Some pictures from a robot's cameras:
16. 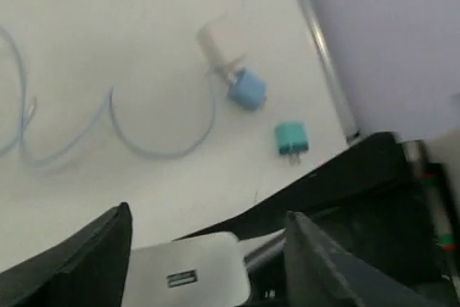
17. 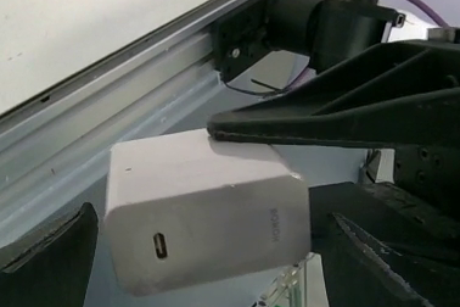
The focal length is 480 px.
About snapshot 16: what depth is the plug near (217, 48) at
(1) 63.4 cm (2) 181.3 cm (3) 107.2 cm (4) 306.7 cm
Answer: 1
